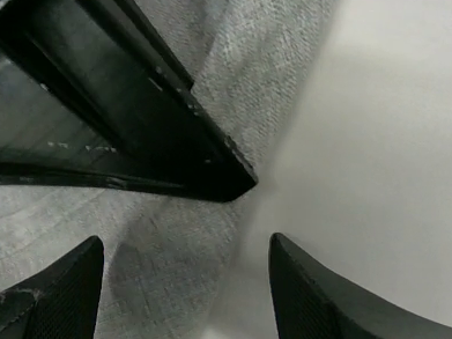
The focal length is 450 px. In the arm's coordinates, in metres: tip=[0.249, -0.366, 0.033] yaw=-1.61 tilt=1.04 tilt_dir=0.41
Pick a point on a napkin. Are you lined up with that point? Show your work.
Napkin: pixel (274, 13)
Where the gripper would land if lowered vertically: (211, 240)
Offset right in the picture ≈ 0.030 m
Offset up in the picture ≈ 0.072 m
Picture right, in the arm's axes = (cos(yaw), sin(yaw)) = (cos(-1.61), sin(-1.61)) = (-0.039, -0.999)
Picture up, in the arm's axes = (-sin(yaw), cos(yaw)) = (0.999, -0.039)
Move = offset right · picture right + offset up · picture up = 0.030 · (-0.039, -0.999) + 0.072 · (0.999, -0.039) = (0.071, -0.033) m
New position = tip + move = (0.249, -0.366) + (0.071, -0.033) = (0.320, -0.399) m
Length of the move = √(0.071² + (-0.033)²) = 0.078 m
Lined up (within 0.02 m)? 0.078 ≥ 0.02, so no
